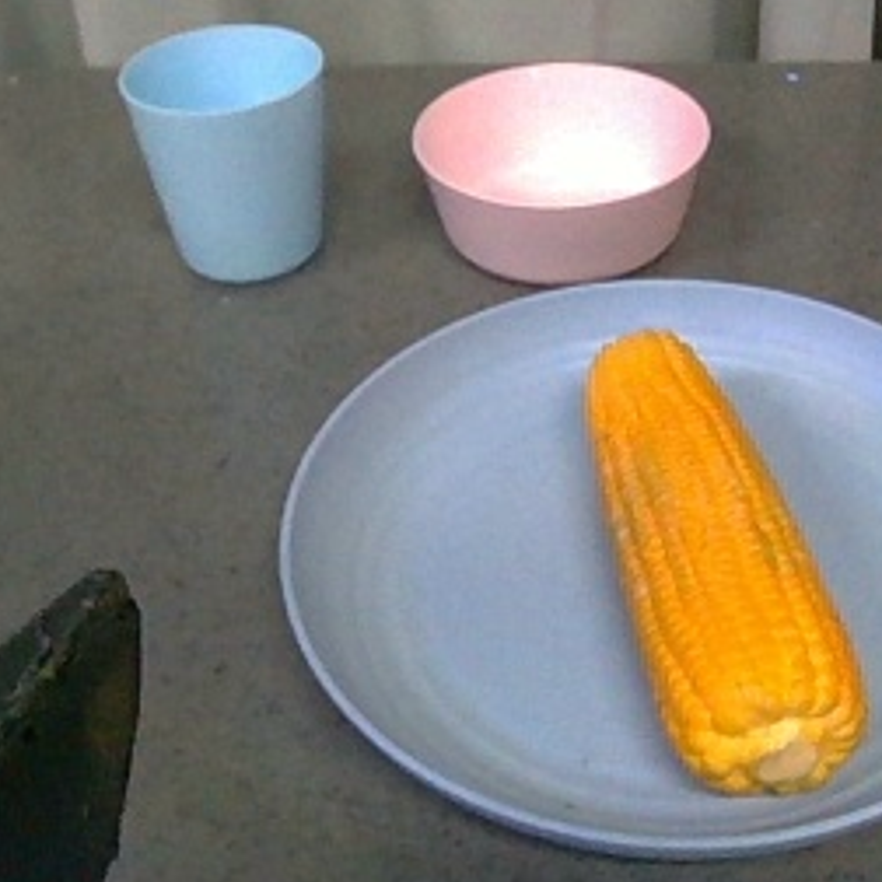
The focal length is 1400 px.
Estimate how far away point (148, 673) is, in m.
0.381
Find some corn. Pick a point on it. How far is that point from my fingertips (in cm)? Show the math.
Where the fingertips would meet: pixel (705, 602), depth ≈ 10.0 cm
Corn: pixel (715, 551), depth ≈ 35.6 cm
Forward = object depth − fingertip depth = 35.6 − 10.0 = 25.6 cm
Right of the fingertips ≈ 2.3 cm
Down from the fingertips ≈ 4.4 cm
Total distance = √(forward² + right² + down²) = √(25.6² + 2.3² + 4.4²) = 26.1 cm
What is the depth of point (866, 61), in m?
0.711
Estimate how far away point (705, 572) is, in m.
0.352
